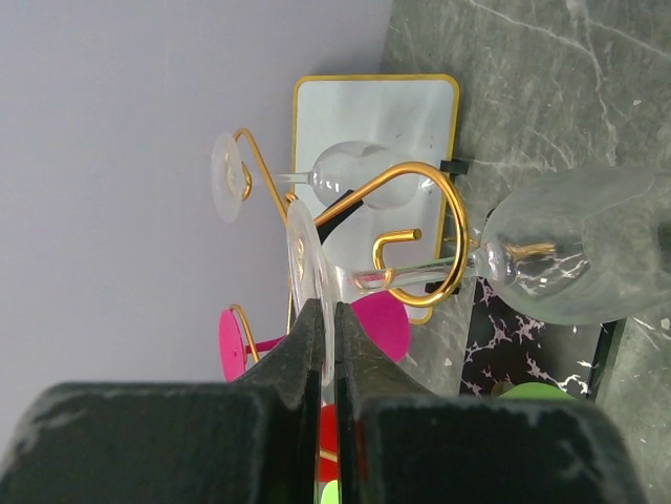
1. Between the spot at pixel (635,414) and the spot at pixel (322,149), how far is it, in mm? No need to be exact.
429
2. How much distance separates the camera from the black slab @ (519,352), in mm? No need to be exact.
420
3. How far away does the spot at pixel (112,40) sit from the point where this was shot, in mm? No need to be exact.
429
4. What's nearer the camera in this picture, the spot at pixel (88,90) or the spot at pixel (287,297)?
spot at pixel (88,90)
